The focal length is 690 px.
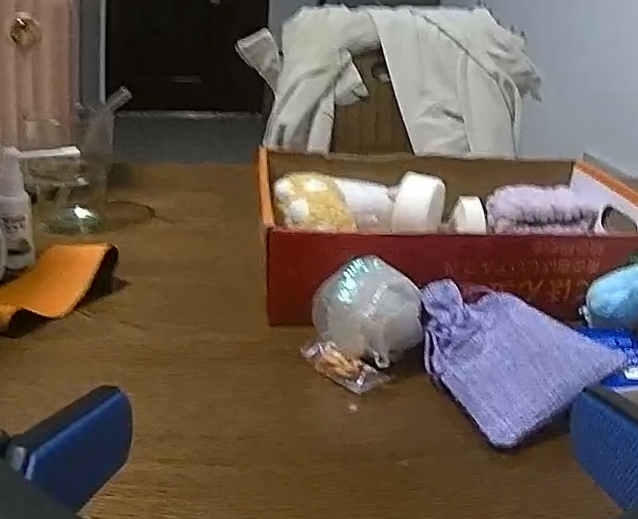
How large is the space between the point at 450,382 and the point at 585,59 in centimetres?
168.7

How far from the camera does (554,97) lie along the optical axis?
78.93 inches

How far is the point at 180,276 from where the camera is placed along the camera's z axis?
543mm

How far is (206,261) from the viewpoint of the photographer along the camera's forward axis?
573 mm

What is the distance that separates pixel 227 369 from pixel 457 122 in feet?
3.470

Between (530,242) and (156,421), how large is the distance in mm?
273

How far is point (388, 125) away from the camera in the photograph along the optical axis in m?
1.382

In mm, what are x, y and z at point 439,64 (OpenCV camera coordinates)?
(242, -395, 1357)

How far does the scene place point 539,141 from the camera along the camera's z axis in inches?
83.57

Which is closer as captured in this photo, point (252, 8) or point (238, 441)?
point (238, 441)

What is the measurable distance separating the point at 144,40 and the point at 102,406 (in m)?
5.004

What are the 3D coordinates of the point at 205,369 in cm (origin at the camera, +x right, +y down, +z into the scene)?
(-7.0, 6.7, 42.0)

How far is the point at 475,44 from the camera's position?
4.396ft

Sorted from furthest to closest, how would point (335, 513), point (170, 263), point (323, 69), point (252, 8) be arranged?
point (252, 8), point (323, 69), point (170, 263), point (335, 513)

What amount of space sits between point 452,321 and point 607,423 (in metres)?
0.303

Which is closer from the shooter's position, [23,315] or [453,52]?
[23,315]

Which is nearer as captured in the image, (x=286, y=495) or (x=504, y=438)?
(x=286, y=495)

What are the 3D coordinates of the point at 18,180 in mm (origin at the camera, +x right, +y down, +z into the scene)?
(-242, -61, 517)

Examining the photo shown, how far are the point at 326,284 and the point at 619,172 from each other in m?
1.437

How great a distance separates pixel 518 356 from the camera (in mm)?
373

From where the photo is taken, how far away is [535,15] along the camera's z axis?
212.0 cm

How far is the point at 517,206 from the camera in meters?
0.629

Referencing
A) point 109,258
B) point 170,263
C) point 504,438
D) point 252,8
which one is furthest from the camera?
point 252,8
